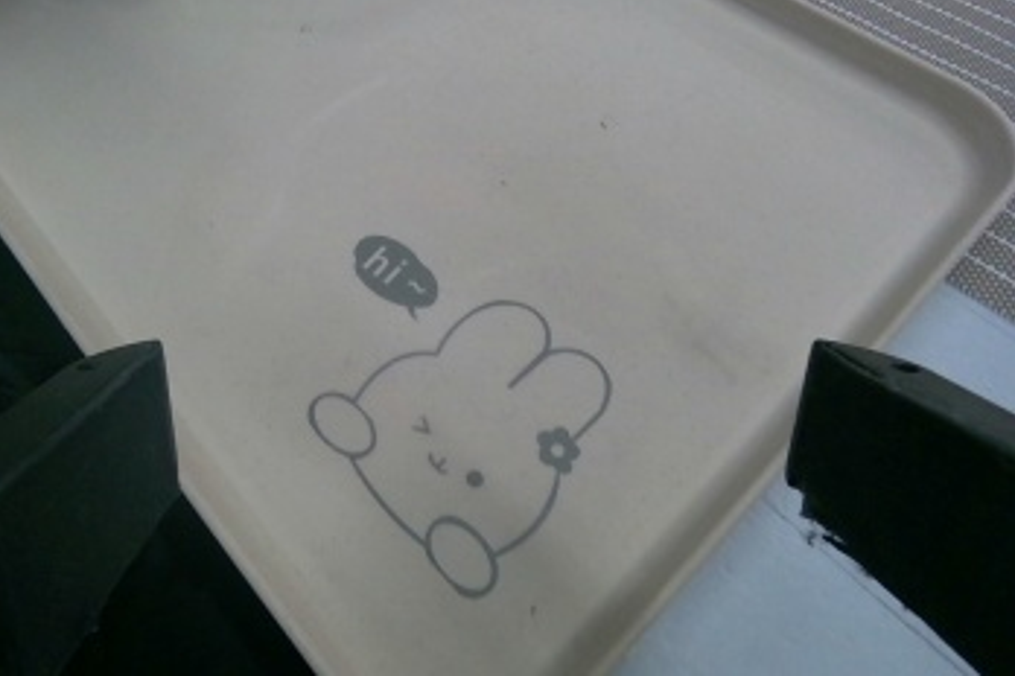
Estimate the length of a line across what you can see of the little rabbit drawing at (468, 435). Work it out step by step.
Real span ≈ 6.9 cm
Endpoints: (386, 509), (569, 347)
Span in the image = √((569 - 386)² + (509 - 347)²) = 244 px
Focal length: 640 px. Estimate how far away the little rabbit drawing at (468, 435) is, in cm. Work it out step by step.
Distance = focal length · real span / span in the image = 640 · 6.9 / 244 = 18.1 cm
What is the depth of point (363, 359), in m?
0.185
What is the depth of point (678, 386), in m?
0.178
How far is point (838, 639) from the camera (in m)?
0.150
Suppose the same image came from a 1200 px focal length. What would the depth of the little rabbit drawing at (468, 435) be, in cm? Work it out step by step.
Distance = focal length · real span / span in the image = 1200 · 6.9 / 244 = 33.9 cm
